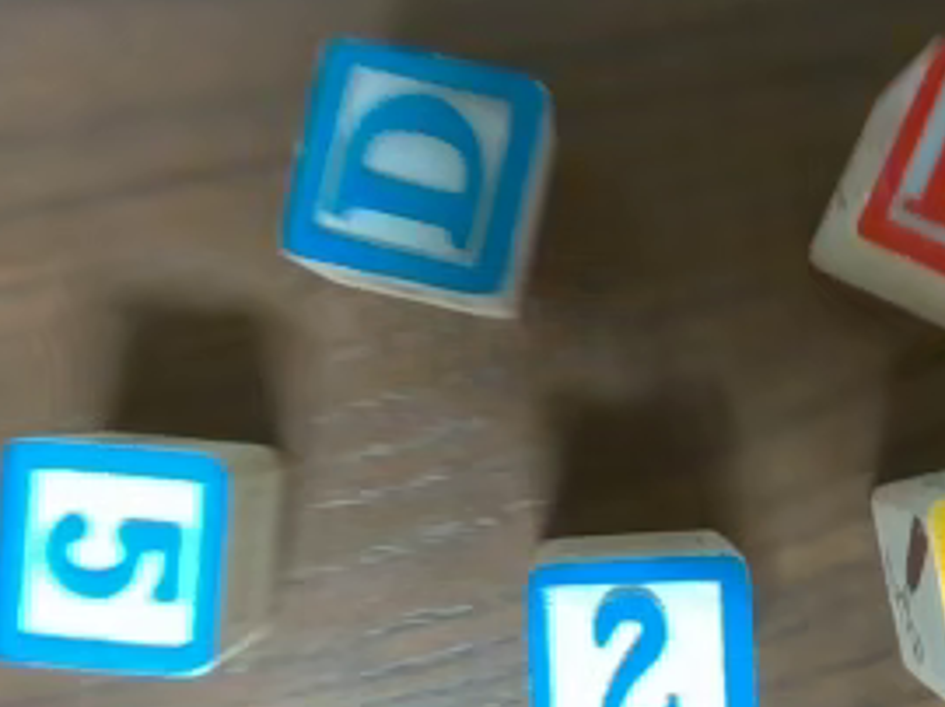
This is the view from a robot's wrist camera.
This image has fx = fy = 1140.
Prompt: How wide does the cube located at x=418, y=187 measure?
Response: 3.3 centimetres

